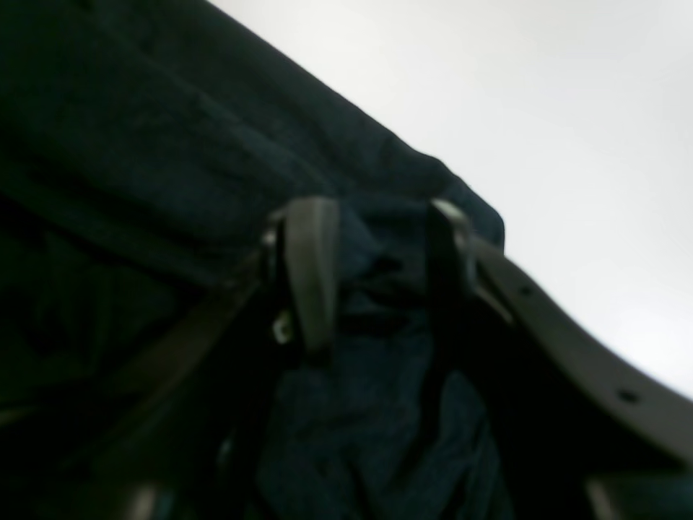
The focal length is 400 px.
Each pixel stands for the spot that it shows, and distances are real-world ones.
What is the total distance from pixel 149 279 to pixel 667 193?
0.233 m

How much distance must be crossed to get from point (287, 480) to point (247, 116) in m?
0.136

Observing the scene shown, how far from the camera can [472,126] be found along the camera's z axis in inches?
7.31

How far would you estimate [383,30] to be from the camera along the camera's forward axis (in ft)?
0.641

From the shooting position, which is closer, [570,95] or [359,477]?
[359,477]

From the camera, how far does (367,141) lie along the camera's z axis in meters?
0.157

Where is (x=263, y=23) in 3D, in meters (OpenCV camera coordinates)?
(-0.040, -0.115, 0.196)

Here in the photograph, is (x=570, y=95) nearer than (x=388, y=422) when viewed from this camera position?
No

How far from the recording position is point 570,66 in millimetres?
192

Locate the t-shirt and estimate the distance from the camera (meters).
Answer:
(133,166), 0.153 meters

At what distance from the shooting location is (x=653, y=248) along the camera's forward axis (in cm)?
17.4

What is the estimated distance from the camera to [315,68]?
191mm

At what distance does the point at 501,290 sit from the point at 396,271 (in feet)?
0.242

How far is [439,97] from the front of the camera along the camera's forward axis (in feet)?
0.619

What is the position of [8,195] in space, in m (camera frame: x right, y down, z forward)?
(-0.123, -0.024, 0.154)

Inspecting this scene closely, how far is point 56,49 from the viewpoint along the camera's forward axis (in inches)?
6.26

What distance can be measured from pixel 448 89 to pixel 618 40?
0.098 m
